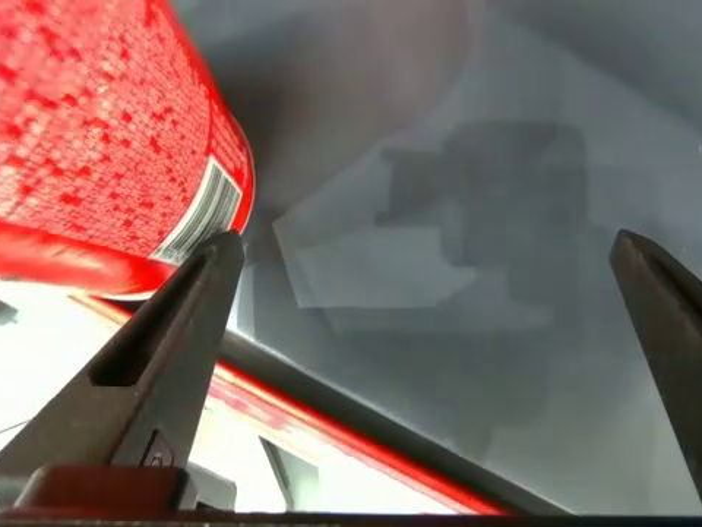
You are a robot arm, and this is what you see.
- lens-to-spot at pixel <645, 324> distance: 0.108 metres
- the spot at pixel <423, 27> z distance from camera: 0.166 metres
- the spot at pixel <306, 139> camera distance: 0.159 metres
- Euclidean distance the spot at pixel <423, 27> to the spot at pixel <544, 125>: 0.054 metres
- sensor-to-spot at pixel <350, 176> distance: 0.158 metres
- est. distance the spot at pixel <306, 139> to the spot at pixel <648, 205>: 0.121 metres
